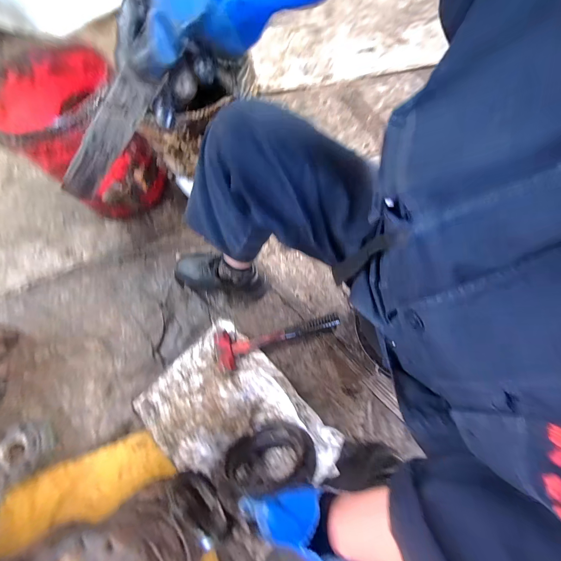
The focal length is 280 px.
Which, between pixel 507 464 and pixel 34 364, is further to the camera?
pixel 34 364

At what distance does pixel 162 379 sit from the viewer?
0.68 meters

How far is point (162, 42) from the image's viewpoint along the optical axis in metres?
0.23

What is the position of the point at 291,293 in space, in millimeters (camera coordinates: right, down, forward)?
(30, 37, 770)

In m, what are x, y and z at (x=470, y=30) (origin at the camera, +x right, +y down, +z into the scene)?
(0.124, -0.163, 0.180)

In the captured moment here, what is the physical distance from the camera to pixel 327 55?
104.6cm

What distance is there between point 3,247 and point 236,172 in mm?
921

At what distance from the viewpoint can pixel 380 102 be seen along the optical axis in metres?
0.95

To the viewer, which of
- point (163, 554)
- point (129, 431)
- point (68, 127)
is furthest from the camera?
point (129, 431)

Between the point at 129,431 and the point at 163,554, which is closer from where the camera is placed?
the point at 163,554

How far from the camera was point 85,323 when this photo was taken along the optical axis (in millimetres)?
763

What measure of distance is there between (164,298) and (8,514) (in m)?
0.56

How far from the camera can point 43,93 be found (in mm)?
717

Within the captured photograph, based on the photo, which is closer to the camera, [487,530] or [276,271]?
[487,530]

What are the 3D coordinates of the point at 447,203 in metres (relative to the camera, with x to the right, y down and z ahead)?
(0.114, -0.053, 0.188)

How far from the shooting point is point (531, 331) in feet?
0.60

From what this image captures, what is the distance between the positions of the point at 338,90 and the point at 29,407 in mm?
1333

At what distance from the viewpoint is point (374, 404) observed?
2.215 ft

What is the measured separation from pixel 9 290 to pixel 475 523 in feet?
3.69

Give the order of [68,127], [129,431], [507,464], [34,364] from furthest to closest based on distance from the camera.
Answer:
1. [34,364]
2. [129,431]
3. [68,127]
4. [507,464]

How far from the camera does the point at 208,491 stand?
1.988 feet

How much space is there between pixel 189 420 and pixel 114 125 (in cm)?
59.5

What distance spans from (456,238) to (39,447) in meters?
0.88
